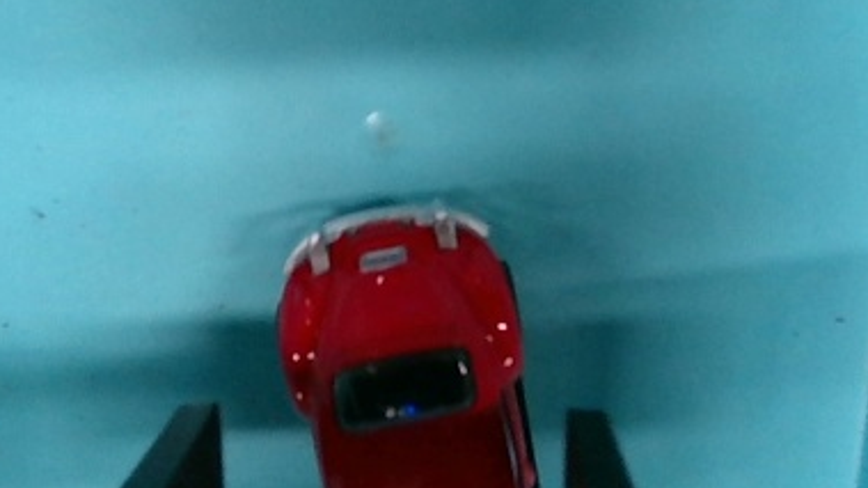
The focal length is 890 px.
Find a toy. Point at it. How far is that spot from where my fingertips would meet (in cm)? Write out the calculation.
Where the fingertips would meet: at (398, 454), depth ≈ 16.4 cm
Toy: at (397, 312), depth ≈ 15.2 cm
Forward = object depth − fingertip depth = 15.2 − 16.4 = -1.2 cm
Right of the fingertips ≈ 0.1 cm
Down from the fingertips ≈ -2.9 cm
Distance = √(forward² + right² + down²) = √((-1.2)² + 0.1² + (-2.9)²) = 3.1 cm
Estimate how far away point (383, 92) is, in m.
0.177
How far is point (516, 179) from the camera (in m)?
0.185
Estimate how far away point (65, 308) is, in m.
0.186
